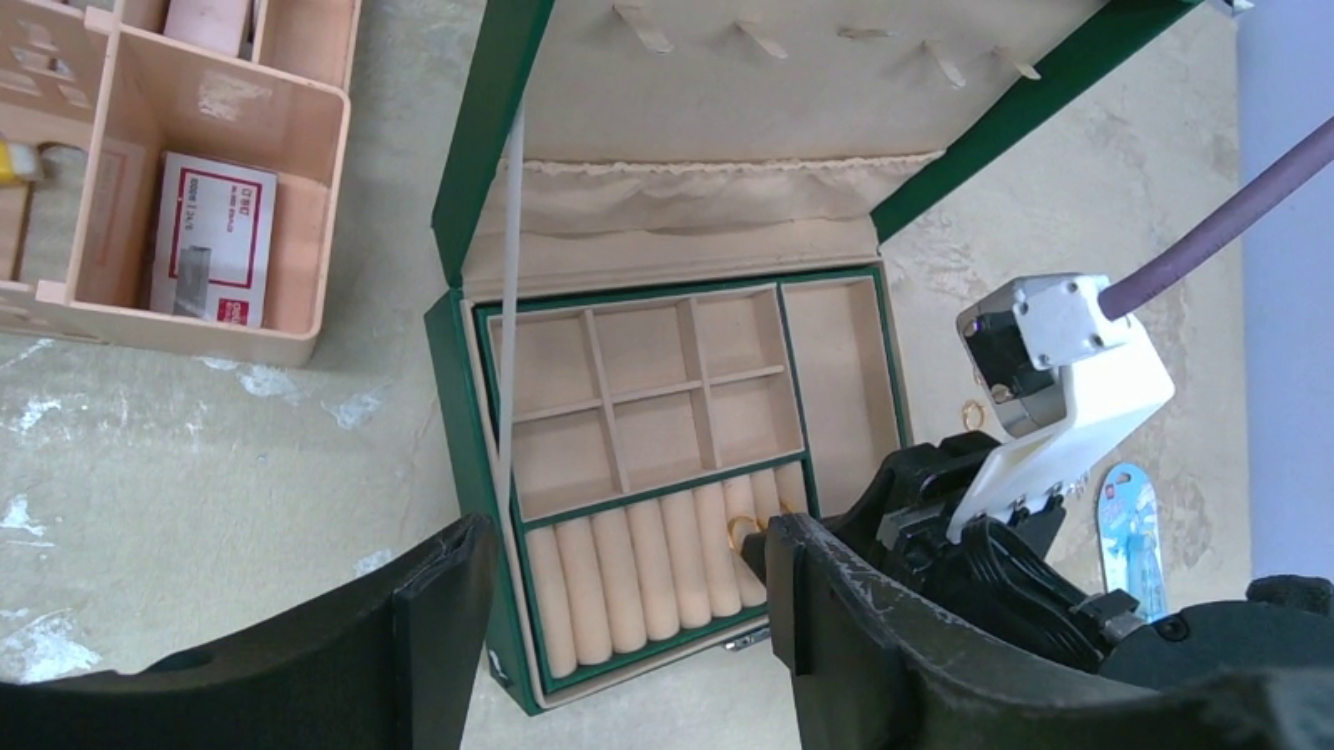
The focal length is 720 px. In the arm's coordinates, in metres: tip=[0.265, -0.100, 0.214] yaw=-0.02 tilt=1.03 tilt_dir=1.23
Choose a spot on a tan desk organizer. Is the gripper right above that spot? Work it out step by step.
Tan desk organizer: pixel (80, 82)
Going straight down, the gripper lands at: (449, 508)
Offset right in the picture ≈ -0.135 m
Offset up in the picture ≈ 0.140 m
Picture right, in the arm's axes = (cos(yaw), sin(yaw)) = (cos(-0.02), sin(-0.02)) = (1.000, -0.020)
Picture up, in the arm's axes = (-sin(yaw), cos(yaw)) = (0.020, 1.000)
Move = offset right × picture right + offset up × picture up = -0.135 × (1.000, -0.020) + 0.140 × (0.020, 1.000) = (-0.132, 0.143) m
New position = tip + move = (0.265, -0.100) + (-0.132, 0.143) = (0.133, 0.043) m
Distance to move = √((-0.132)² + 0.143²) = 0.195 m
Lined up (within 0.02 m)? 0.195 ≥ 0.02, so no
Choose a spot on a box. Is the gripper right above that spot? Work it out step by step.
Box: pixel (748, 141)
Going straight down, the gripper lands at: (449, 508)
Offset right in the picture ≈ 0.080 m
Offset up in the picture ≈ 0.140 m
Picture right, in the arm's axes = (cos(yaw), sin(yaw)) = (cos(-0.02), sin(-0.02)) = (1.000, -0.020)
Picture up, in the arm's axes = (-sin(yaw), cos(yaw)) = (0.020, 1.000)
Move = offset right × picture right + offset up × picture up = 0.080 × (1.000, -0.020) + 0.140 × (0.020, 1.000) = (0.083, 0.138) m
New position = tip + move = (0.265, -0.100) + (0.083, 0.138) = (0.348, 0.038) m
Distance to move = √(0.083² + 0.138²) = 0.161 m
Lined up (within 0.02 m)? 0.161 ≥ 0.02, so no
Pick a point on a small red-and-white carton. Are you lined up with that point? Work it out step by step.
Small red-and-white carton: pixel (217, 196)
Going straight down, the gripper lands at: (449, 508)
Offset right in the picture ≈ -0.096 m
Offset up in the picture ≈ 0.119 m
Picture right, in the arm's axes = (cos(yaw), sin(yaw)) = (cos(-0.02), sin(-0.02)) = (1.000, -0.020)
Picture up, in the arm's axes = (-sin(yaw), cos(yaw)) = (0.020, 1.000)
Move = offset right × picture right + offset up × picture up = -0.096 × (1.000, -0.020) + 0.119 × (0.020, 1.000) = (-0.094, 0.121) m
New position = tip + move = (0.265, -0.100) + (-0.094, 0.121) = (0.171, 0.021) m
Distance to move = √((-0.094)² + 0.121²) = 0.153 m
Lined up (within 0.02 m)? 0.153 ≥ 0.02, so no
